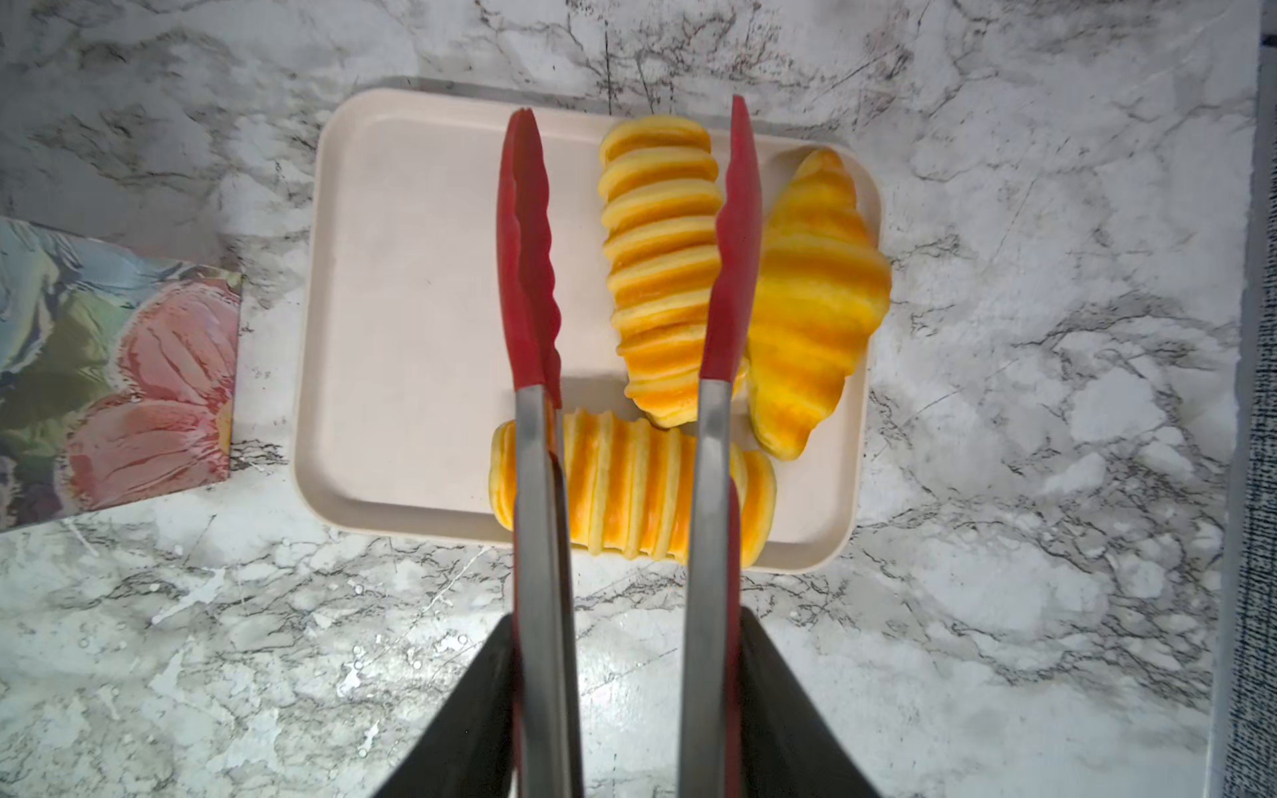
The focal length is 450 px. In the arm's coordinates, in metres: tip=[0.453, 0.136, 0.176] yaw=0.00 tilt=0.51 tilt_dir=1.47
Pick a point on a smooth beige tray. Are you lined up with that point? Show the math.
Smooth beige tray: at (406, 397)
Going straight down, the gripper lands at: (611, 512)
Error right in the picture ~ -0.115 m
Error up in the picture ~ 0.051 m
Picture right, in the arm's axes = (cos(yaw), sin(yaw)) = (cos(0.00), sin(0.00)) = (1.000, 0.000)
Picture up, in the arm's axes = (-sin(yaw), cos(yaw)) = (0.000, 1.000)
Move = error right * picture right + error up * picture up = -0.115 * (1.000, 0.000) + 0.051 * (0.000, 1.000) = (-0.115, 0.051) m
Goal = tip + move = (0.453, 0.136) + (-0.115, 0.051) = (0.338, 0.187) m
Length of the move = sqrt((-0.115)**2 + 0.051**2) = 0.126 m
Lined up (within 0.02 m)? 0.126 >= 0.02, so no
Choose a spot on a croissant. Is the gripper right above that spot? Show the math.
Croissant: at (658, 189)
Going straight down, the gripper lands at: (611, 512)
Error right in the picture ~ 0.021 m
Error up in the picture ~ 0.142 m
Picture right, in the arm's axes = (cos(yaw), sin(yaw)) = (cos(0.00), sin(0.00)) = (1.000, 0.000)
Picture up, in the arm's axes = (-sin(yaw), cos(yaw)) = (0.000, 1.000)
Move = error right * picture right + error up * picture up = 0.021 * (1.000, 0.000) + 0.142 * (0.000, 1.000) = (0.021, 0.142) m
Goal = tip + move = (0.453, 0.136) + (0.021, 0.142) = (0.474, 0.278) m
Length of the move = sqrt(0.021**2 + 0.142**2) = 0.144 m
Lined up (within 0.02 m)? 0.144 >= 0.02, so no
